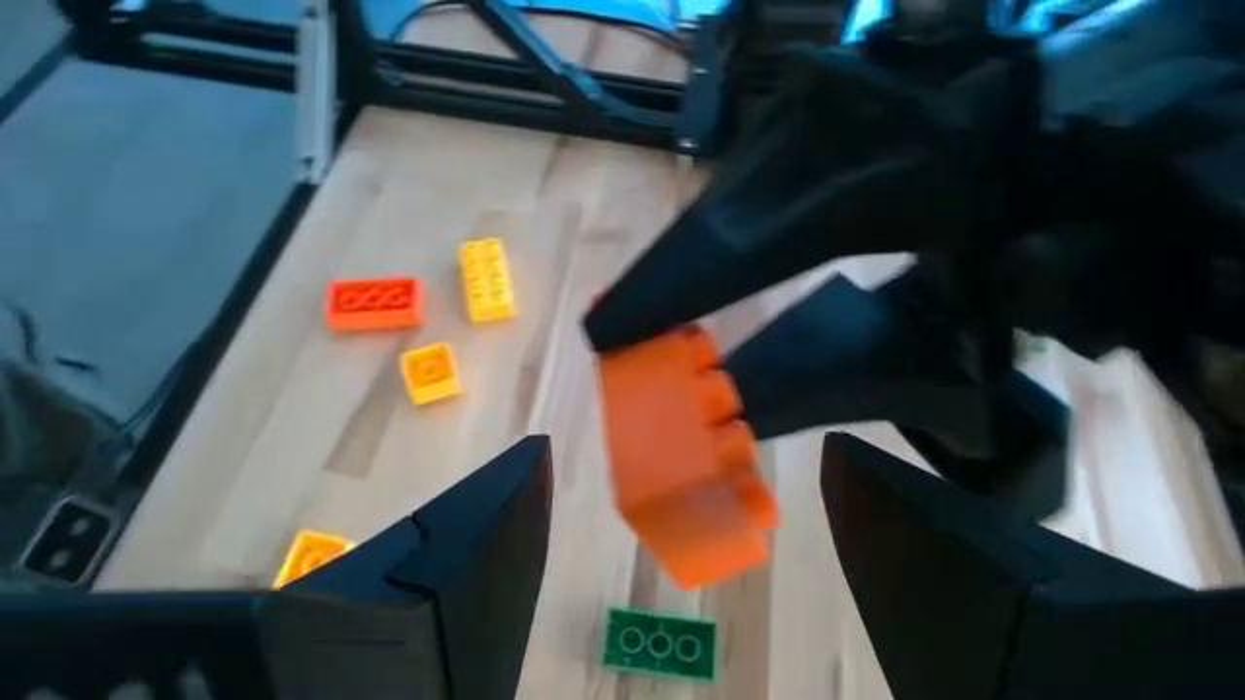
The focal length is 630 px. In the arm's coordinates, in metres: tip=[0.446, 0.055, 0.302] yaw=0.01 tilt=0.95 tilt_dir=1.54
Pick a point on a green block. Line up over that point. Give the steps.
Green block: pixel (664, 644)
Spot straight below the gripper: (694, 465)
Gap right in the image ≈ 0.023 m (measured in the arm's xy plane; from this camera angle, the point appears left of the landing spot)
Gap up in the image ≈ 0.014 m (measured in the arm's xy plane; from this camera angle, the point appears below the landing spot)
Image right, in the arm's axes = (cos(yaw), sin(yaw)) = (cos(0.01), sin(0.01)) = (1.000, 0.010)
Image up, in the arm's axes = (-sin(yaw), cos(yaw)) = (-0.010, 1.000)
Move = gap right × image right + gap up × image up = 0.023 × (1.000, 0.010) + 0.014 × (-0.010, 1.000) = (0.023, 0.014) m
New position = tip + move = (0.446, 0.055) + (0.023, 0.014) = (0.469, 0.069) m
Distance to move = √(0.023² + 0.014²) = 0.027 m
Lined up to begin with (within 0.02 m)? 0.027 ≥ 0.02, so no
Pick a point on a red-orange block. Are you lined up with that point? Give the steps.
Red-orange block: pixel (374, 304)
Spot straight below the gripper: (694, 465)
Gap right in the image ≈ -0.184 m
Gap up in the image ≈ 0.234 m
Image right, in the arm's axes = (cos(yaw), sin(yaw)) = (cos(0.01), sin(0.01)) = (1.000, 0.010)
Image up, in the arm's axes = (-sin(yaw), cos(yaw)) = (-0.010, 1.000)
Move = gap right × image right + gap up × image up = -0.184 × (1.000, 0.010) + 0.234 × (-0.010, 1.000) = (-0.186, 0.232) m
New position = tip + move = (0.446, 0.055) + (-0.186, 0.232) = (0.260, 0.287) m
Distance to move = √((-0.186)² + 0.232²) = 0.297 m
Lined up (within 0.02 m)? 0.297 ≥ 0.02, so no
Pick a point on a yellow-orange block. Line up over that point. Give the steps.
Yellow-orange block: pixel (430, 372)
Spot straight below the gripper: (694, 465)
Gap right in the image ≈ -0.135 m
Gap up in the image ≈ 0.183 m
Image right, in the arm's axes = (cos(yaw), sin(yaw)) = (cos(0.01), sin(0.01)) = (1.000, 0.010)
Image up, in the arm's axes = (-sin(yaw), cos(yaw)) = (-0.010, 1.000)
Move = gap right × image right + gap up × image up = -0.135 × (1.000, 0.010) + 0.183 × (-0.010, 1.000) = (-0.137, 0.182) m
New position = tip + move = (0.446, 0.055) + (-0.137, 0.182) = (0.309, 0.237) m
Distance to move = √((-0.137)² + 0.182²) = 0.228 m
Lined up to begin with (within 0.02 m)? 0.228 ≥ 0.02, so no
